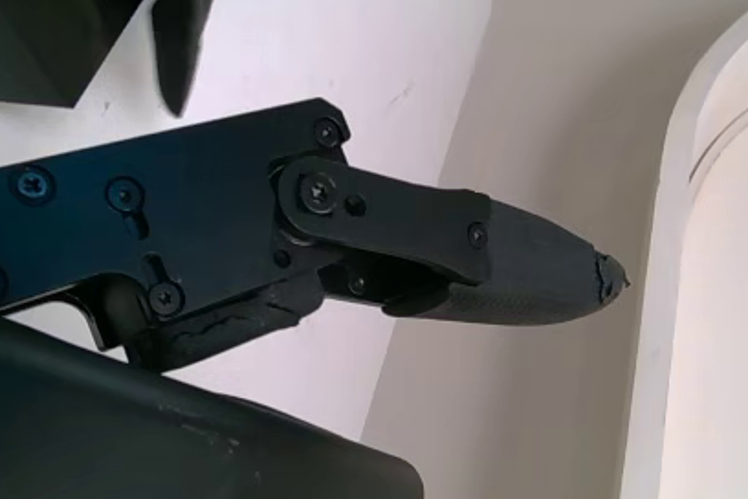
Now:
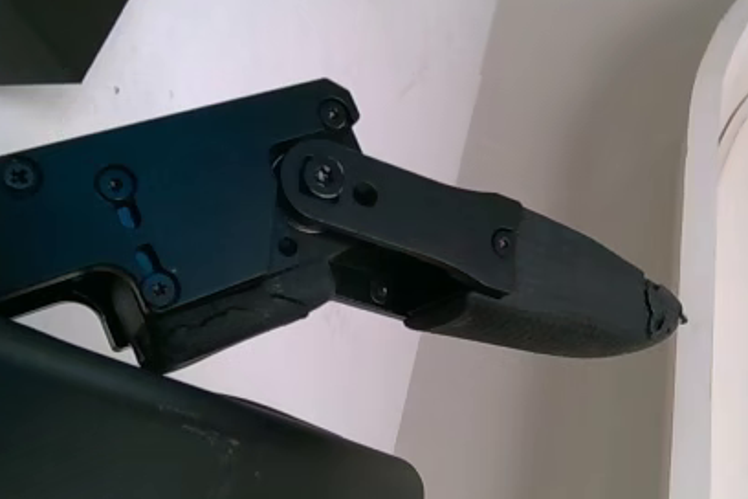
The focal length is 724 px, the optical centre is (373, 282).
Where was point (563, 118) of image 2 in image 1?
[544, 138]
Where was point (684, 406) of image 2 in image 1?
[635, 430]
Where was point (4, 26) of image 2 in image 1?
[6, 52]
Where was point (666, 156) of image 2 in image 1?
[640, 184]
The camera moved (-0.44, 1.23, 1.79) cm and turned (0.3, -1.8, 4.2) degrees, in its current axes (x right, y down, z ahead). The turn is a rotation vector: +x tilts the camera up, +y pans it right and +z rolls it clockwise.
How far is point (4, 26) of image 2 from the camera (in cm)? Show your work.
In image 1: (6, 52)
Lens distortion: small
Without the rotation = (6, 52) rotated by (-0.3, 1.8, -4.2) degrees = (19, 86)
Shift in y = 86 − 26 = 60 px
Pixels from centre = 86 − 282 = -196 px
Depth = (focal length × move down − pixels from centre × move ahead) ÷ shift = (724 × 1.23 − (-196) × 1.79) ÷ 60 = (890.52 − (-350.84)) ÷ 60 = 1241.36 ÷ 60 = 20.7 cm
